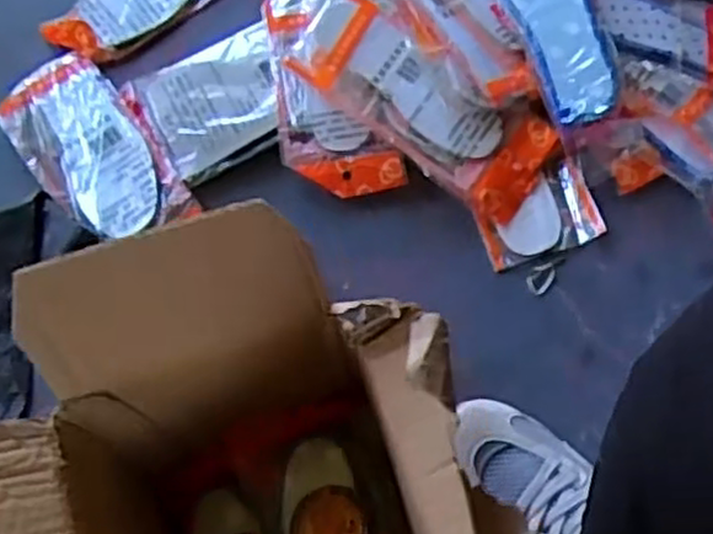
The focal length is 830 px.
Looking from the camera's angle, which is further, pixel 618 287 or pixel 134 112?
pixel 134 112

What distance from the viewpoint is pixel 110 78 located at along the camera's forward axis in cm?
71.3

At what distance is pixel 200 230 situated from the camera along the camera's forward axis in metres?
0.387

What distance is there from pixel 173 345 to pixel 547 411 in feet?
0.921

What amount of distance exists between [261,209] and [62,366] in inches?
4.96

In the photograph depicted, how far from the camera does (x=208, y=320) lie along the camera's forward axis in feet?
1.353

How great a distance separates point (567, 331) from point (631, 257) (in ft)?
0.256

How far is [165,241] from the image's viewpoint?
38.6cm

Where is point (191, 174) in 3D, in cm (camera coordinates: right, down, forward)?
(-13.0, -7.3, 66.7)

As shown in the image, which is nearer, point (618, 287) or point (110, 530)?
point (110, 530)

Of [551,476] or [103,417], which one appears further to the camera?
[551,476]

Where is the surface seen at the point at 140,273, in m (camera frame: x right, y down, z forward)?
(-0.099, 0.003, 0.391)

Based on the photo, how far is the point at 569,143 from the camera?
636 mm

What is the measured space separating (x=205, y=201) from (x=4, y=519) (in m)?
0.323

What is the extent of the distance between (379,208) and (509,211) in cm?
10.1

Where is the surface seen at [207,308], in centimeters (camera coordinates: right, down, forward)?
(-7.2, 2.0, 40.8)

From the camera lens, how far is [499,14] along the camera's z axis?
0.660 m

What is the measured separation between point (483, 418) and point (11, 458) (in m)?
0.287

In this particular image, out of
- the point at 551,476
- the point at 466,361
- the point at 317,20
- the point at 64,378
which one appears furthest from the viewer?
the point at 317,20

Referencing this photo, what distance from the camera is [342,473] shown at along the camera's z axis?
0.525m

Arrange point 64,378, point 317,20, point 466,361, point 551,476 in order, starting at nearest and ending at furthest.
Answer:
1. point 64,378
2. point 551,476
3. point 466,361
4. point 317,20

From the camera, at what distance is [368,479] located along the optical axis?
53.9 cm

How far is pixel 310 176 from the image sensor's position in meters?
0.653
